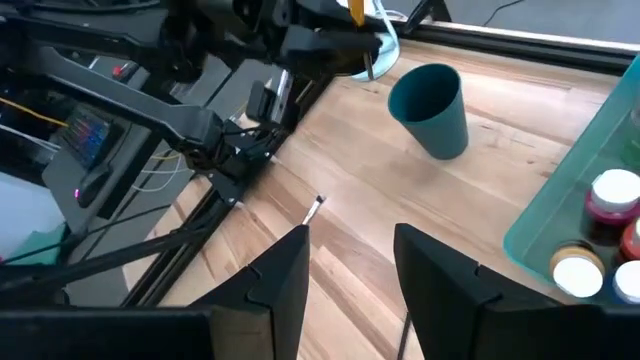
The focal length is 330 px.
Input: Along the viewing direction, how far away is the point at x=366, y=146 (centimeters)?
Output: Roughly 50.8 centimetres
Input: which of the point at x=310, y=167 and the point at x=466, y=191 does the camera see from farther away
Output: The point at x=310, y=167
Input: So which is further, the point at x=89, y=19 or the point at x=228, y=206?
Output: The point at x=228, y=206
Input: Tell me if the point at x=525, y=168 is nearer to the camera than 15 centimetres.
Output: No
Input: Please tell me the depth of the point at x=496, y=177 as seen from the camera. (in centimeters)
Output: Roughly 37.9 centimetres
